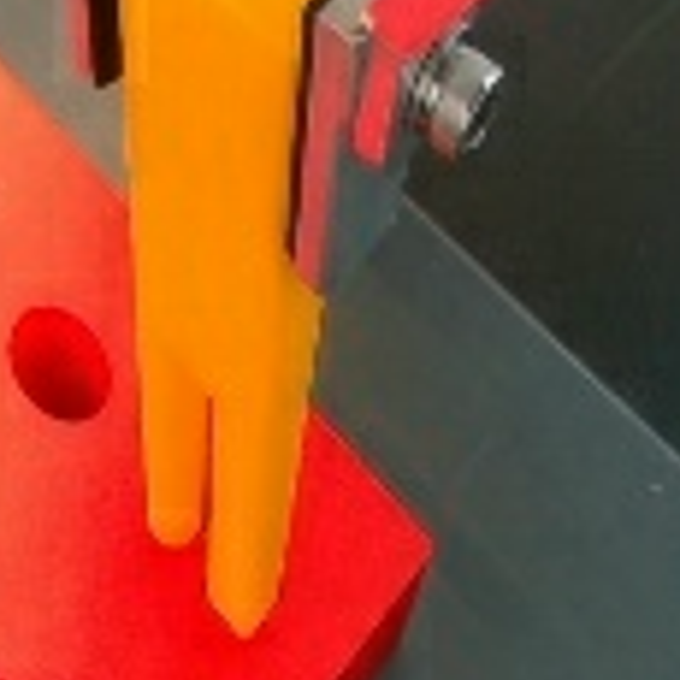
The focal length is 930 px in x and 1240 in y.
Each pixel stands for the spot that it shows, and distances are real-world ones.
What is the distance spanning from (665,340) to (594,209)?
0.136 ft

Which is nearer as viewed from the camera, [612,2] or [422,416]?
[612,2]

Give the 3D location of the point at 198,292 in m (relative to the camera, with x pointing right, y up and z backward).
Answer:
(-0.025, 0.006, -0.161)

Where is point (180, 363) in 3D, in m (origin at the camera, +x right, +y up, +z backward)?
(-0.033, -0.004, -0.187)

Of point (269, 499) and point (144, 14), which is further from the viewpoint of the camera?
point (269, 499)

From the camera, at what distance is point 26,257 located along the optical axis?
291 mm

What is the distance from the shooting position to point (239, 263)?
0.148 m

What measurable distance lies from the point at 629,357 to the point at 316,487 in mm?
140

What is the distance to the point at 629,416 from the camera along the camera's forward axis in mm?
358

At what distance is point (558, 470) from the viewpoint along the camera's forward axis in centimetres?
34.4

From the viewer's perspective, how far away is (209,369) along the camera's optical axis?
0.173 meters

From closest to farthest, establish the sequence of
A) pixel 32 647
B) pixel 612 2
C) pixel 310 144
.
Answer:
pixel 310 144 < pixel 32 647 < pixel 612 2

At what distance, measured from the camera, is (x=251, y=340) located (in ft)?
0.518

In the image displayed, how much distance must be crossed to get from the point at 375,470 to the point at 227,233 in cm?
19.4

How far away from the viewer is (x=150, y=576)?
250 mm

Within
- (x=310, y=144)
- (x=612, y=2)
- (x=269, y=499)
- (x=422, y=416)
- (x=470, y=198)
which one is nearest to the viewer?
(x=310, y=144)

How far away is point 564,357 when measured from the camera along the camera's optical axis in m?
0.366

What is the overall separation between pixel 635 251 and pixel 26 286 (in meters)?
0.208

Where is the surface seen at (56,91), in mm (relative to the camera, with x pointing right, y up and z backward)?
(-125, 82, -392)

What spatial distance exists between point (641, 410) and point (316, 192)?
26.2cm

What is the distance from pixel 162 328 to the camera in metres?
0.178

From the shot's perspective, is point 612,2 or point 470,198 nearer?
point 612,2

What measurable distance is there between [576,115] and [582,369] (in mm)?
73
